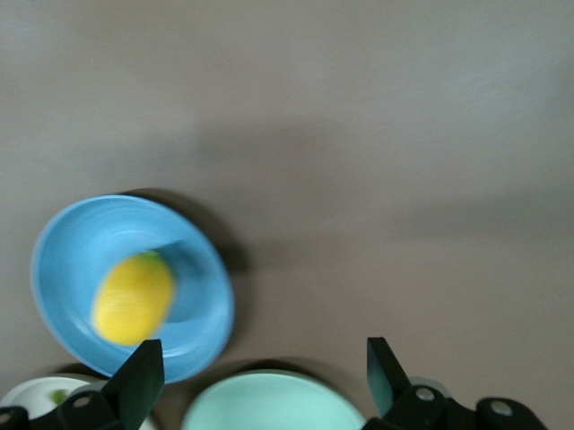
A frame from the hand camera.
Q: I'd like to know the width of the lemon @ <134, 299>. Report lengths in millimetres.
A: 61mm
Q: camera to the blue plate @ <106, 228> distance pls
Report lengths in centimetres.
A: 32.9cm
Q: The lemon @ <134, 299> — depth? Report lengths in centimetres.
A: 29.0cm
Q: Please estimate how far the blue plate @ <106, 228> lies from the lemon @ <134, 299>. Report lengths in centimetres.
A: 8.3cm
